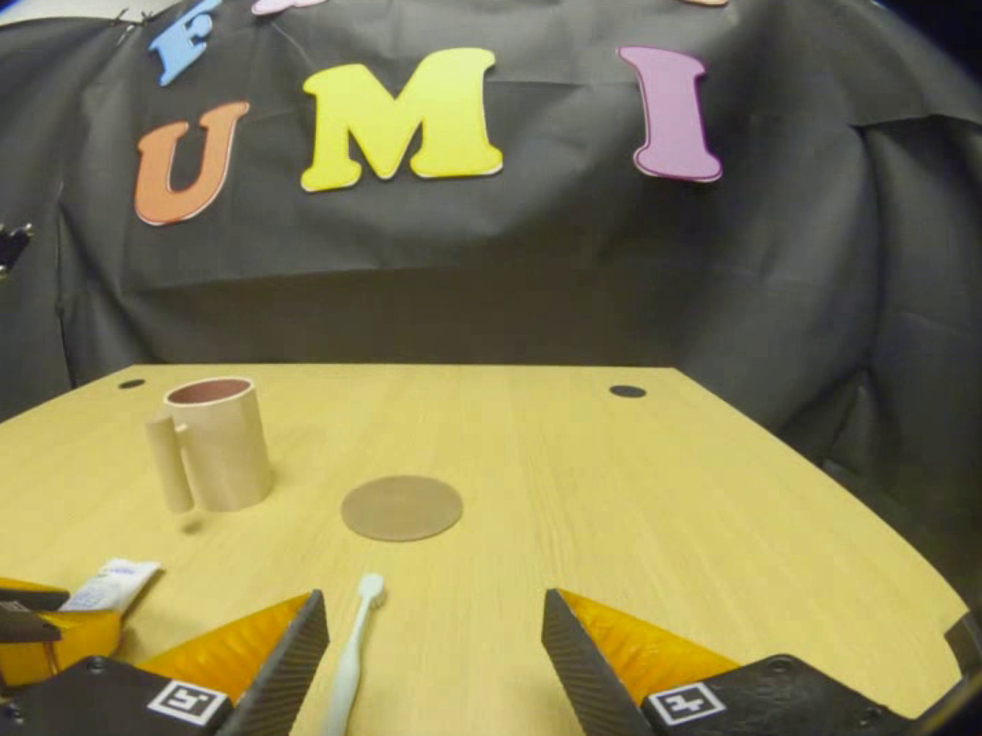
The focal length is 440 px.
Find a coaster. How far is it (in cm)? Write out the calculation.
Position in the image: (398, 508)
Opposite edges: (341, 508), (462, 508)
Size in the image = 462 - 341 = 121 px
Actual size ≈ 9.1 cm
Distance = focal length × actual size / size in the image = 440 × 9.1 / 121 = 33.1 cm
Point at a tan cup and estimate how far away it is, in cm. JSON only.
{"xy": [209, 442], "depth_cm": 28.2}
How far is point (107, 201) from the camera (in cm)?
70.9
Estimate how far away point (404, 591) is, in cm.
23.2
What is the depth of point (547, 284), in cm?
64.7
